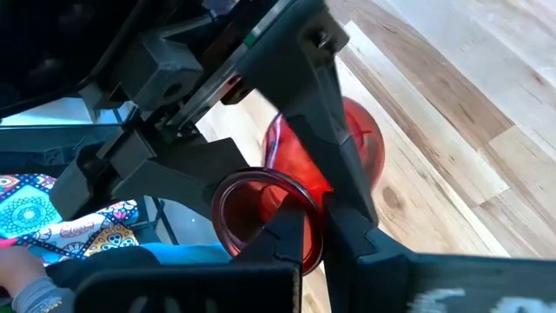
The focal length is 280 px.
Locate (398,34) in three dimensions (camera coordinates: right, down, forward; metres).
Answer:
(0.144, -0.153, 0.351)

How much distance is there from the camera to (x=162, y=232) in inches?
86.29

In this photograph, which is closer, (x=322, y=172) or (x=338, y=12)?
(x=322, y=172)

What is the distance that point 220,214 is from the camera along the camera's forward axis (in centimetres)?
10.9

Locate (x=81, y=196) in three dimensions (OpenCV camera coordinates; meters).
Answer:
(-0.089, 0.018, 0.124)

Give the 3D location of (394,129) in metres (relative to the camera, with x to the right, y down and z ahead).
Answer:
(0.142, -0.034, 0.360)

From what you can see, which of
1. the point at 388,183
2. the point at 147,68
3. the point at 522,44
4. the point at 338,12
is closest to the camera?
the point at 147,68

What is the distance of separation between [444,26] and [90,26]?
1.179 feet

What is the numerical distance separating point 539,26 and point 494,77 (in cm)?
5.6

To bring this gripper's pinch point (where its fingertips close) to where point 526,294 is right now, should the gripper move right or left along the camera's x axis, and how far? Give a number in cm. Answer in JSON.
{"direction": "right", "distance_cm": 2.1}

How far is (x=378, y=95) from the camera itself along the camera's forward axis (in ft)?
1.21

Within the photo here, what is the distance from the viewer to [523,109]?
0.936ft

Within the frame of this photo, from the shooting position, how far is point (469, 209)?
317mm

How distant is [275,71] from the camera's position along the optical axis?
9.0 cm

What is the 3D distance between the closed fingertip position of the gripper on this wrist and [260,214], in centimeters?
2.2

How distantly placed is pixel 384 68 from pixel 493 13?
12.0cm

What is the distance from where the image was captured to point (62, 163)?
0.59 metres

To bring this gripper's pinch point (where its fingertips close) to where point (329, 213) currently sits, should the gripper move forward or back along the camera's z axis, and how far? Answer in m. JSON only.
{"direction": "back", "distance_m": 0.025}

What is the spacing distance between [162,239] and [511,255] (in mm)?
2298

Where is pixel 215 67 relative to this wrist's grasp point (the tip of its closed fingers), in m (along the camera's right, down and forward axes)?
(-0.038, -0.054, 0.003)

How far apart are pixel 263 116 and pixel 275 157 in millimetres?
370

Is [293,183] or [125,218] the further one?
[125,218]

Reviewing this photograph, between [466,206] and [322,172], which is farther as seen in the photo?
[466,206]

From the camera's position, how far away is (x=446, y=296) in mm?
36

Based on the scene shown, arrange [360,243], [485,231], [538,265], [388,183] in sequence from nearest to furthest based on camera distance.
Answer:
[538,265] → [360,243] → [485,231] → [388,183]

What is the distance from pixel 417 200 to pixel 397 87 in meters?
0.14

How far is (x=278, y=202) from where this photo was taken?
0.370ft
